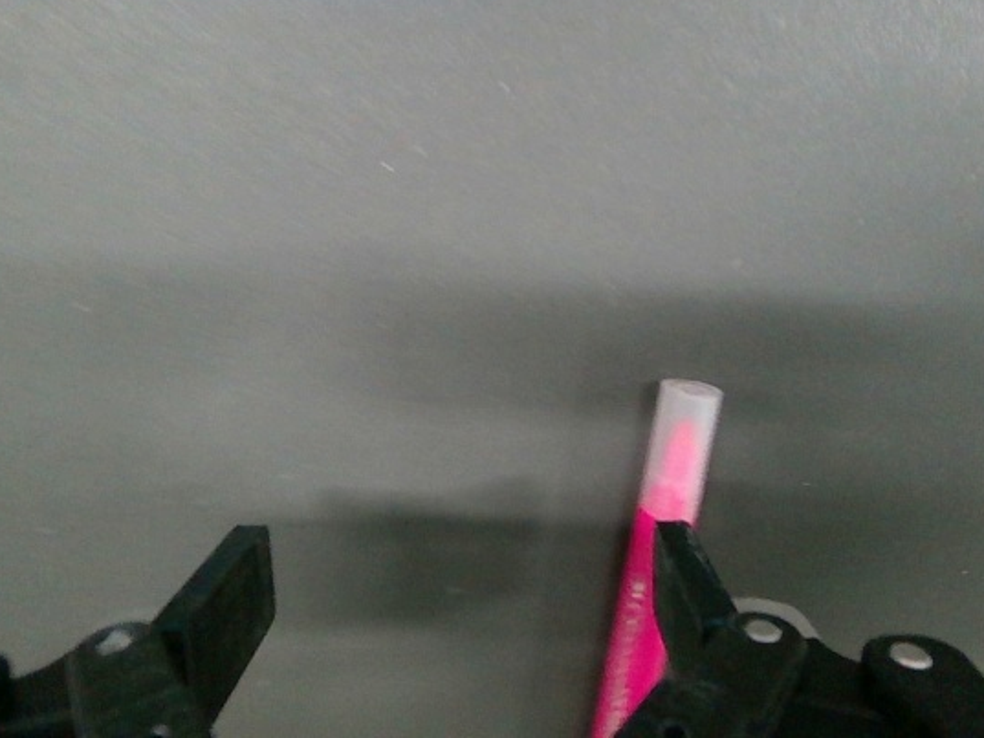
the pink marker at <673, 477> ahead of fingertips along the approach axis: 2.4 cm.
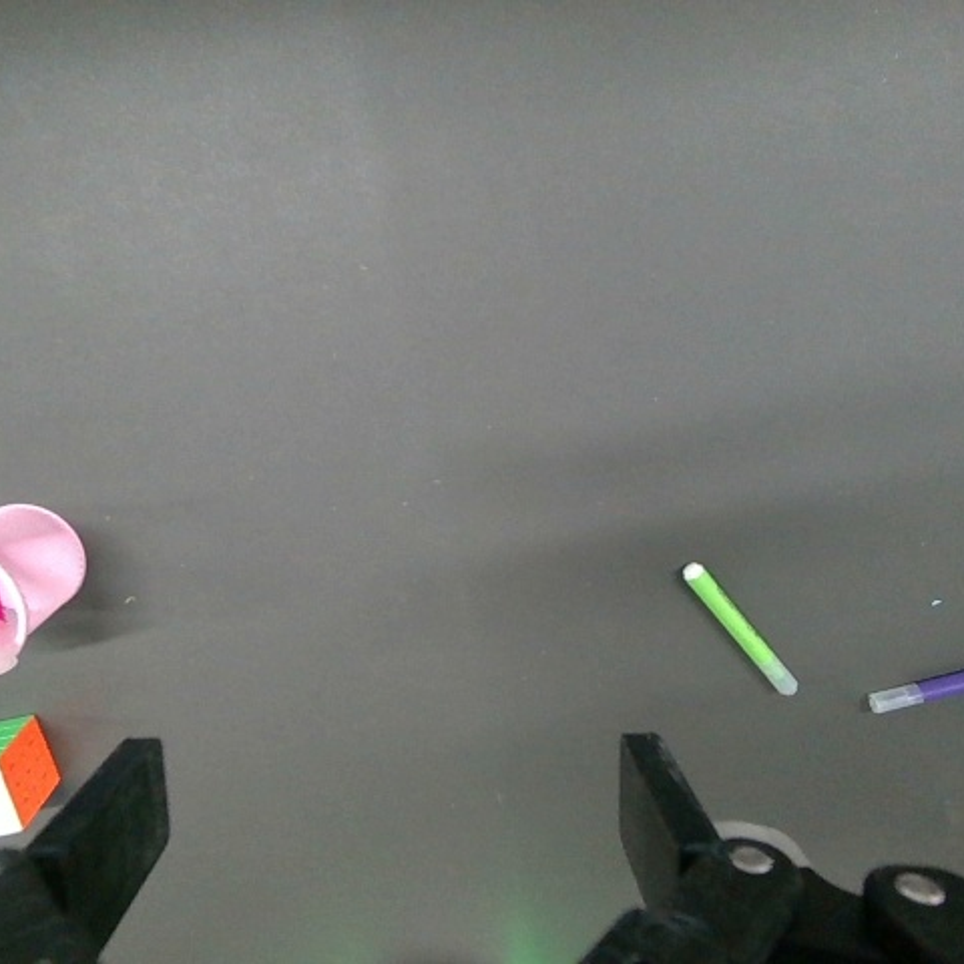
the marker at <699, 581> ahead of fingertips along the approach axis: 39.3 cm.
